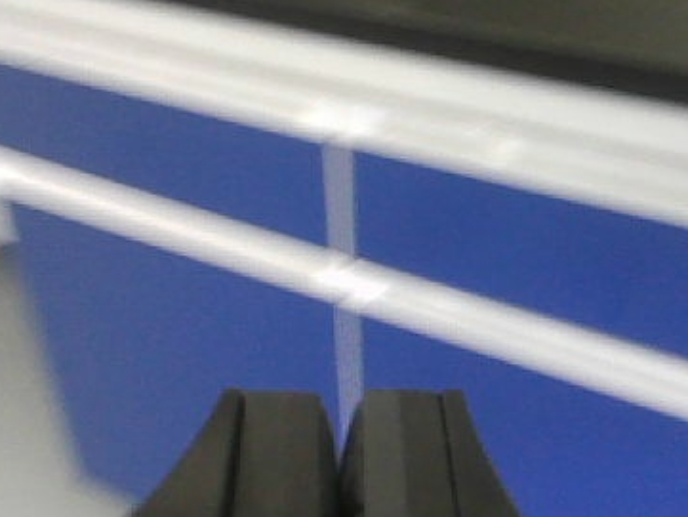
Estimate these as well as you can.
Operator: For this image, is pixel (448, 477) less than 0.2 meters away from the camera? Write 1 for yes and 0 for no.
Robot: 1
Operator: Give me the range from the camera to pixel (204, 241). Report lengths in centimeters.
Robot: 82.2
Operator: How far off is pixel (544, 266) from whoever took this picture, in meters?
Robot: 0.633
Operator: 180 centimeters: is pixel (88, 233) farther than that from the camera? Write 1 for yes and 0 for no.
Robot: 0
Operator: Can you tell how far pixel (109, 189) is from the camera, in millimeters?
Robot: 852
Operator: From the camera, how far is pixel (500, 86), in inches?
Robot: 21.8
